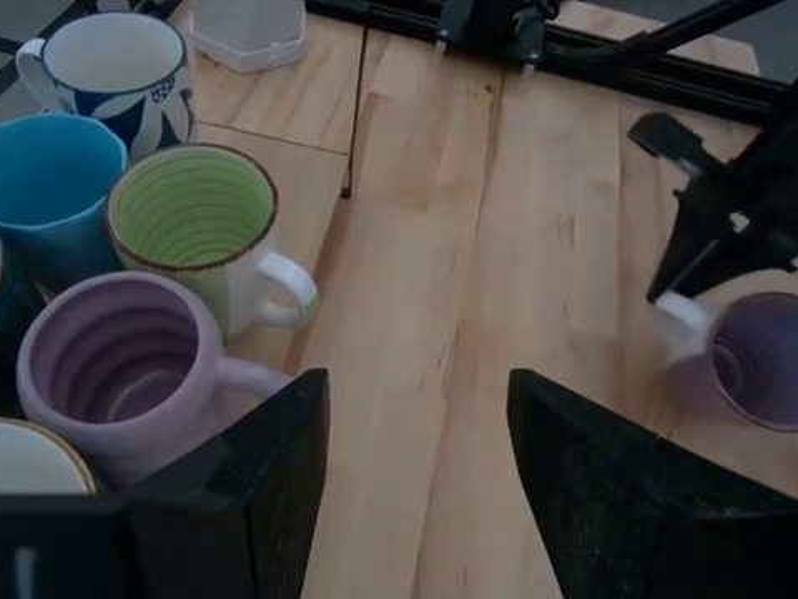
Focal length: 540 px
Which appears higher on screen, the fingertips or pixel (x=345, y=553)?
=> the fingertips
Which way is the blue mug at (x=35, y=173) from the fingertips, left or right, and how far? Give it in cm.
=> 21.6 left
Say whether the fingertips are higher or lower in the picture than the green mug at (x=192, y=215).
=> lower
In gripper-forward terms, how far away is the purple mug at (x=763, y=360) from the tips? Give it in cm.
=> 24.8
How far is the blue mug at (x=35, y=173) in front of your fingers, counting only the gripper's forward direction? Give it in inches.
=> 9.1
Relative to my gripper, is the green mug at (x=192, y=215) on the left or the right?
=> left
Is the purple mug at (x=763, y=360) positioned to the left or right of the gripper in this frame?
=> right
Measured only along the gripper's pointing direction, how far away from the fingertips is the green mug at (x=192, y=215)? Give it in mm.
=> 214
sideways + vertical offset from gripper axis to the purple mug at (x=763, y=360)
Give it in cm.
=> 26.4 right, 11.1 down
